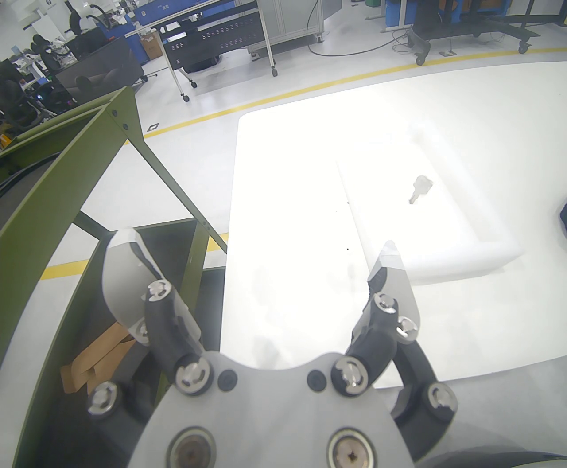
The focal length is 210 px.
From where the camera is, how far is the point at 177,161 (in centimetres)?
180.6

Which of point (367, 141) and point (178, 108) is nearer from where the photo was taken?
point (367, 141)

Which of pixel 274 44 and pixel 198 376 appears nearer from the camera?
pixel 198 376

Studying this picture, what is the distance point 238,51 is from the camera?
3296 millimetres

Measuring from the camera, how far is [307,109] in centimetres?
51.2

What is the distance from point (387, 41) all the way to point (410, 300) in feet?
10.798

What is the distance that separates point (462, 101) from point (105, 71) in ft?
15.107

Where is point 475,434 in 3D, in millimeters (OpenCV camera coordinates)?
(208, 209, 189)

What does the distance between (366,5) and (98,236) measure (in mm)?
5118

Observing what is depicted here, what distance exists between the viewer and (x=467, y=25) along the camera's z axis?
1.671 meters

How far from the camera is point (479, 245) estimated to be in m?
0.233

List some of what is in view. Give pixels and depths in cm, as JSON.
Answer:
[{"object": "white foam tray", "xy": [486, 258], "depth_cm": 22.6}]

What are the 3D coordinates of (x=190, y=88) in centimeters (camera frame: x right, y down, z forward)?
(-116.2, -198.2, 280.7)

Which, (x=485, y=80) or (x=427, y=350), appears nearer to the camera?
(x=427, y=350)

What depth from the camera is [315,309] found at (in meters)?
0.272

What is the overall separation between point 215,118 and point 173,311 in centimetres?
241.3

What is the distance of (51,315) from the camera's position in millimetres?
1241

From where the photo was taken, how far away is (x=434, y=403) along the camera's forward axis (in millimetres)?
63
